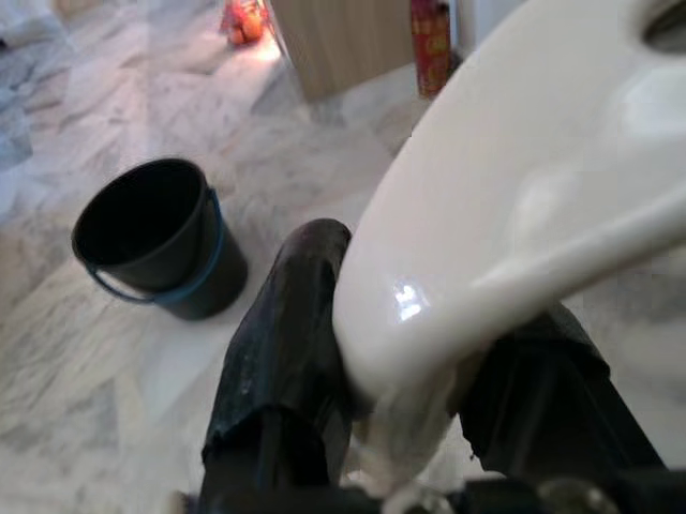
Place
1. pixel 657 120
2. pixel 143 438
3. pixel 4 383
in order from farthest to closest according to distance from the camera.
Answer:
pixel 4 383
pixel 143 438
pixel 657 120

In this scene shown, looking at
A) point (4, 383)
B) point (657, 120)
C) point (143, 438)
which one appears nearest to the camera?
point (657, 120)

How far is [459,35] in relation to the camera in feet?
3.920

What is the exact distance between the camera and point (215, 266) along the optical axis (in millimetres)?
887

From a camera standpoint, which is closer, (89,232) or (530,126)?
(530,126)

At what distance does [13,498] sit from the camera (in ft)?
2.879

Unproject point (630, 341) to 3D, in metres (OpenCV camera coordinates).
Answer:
(0.563, 0.180, 0.843)

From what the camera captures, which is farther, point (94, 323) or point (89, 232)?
point (94, 323)

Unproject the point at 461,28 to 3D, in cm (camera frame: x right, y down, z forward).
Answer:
(31.8, -59.9, 116.7)

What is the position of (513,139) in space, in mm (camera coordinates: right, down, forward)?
(28, -18, 70)

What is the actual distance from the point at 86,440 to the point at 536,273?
3.573 feet

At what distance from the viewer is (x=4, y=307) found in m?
1.206

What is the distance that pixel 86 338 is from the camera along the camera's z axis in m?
1.060

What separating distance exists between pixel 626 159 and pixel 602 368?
0.114ft

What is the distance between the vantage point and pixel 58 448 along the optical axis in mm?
912

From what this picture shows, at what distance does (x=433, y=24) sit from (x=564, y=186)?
1198 mm

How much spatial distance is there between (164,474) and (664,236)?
0.956m

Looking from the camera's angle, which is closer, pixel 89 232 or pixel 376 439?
pixel 376 439

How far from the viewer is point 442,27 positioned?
1109 millimetres

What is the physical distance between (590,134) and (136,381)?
1.059 meters

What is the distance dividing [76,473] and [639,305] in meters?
1.183

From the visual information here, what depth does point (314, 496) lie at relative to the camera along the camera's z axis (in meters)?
0.064

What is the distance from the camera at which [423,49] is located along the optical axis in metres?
1.162
